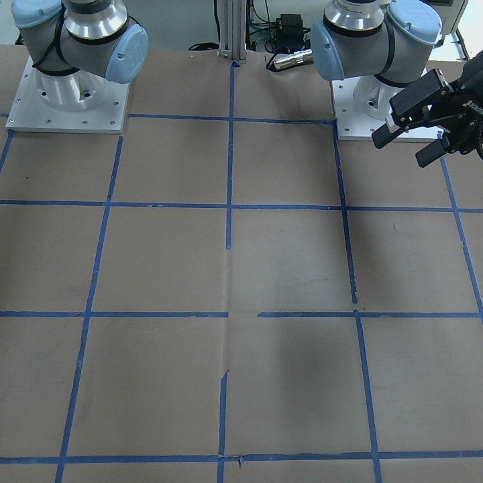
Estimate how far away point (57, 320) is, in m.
0.832
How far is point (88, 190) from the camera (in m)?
0.975
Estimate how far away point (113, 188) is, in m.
0.981
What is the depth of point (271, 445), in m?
0.744
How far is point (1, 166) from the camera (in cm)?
99.0
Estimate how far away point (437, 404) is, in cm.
79.2
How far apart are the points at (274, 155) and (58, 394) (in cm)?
63.6
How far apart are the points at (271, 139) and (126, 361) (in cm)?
56.9
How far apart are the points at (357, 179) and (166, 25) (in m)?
1.721
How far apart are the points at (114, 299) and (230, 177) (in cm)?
34.9
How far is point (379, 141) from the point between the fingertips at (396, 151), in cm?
5.0
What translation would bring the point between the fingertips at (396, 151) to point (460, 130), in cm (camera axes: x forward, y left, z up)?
-4.3, -6.3, 1.5
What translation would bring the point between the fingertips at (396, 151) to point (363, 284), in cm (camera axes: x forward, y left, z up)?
31.3, -2.5, -19.2
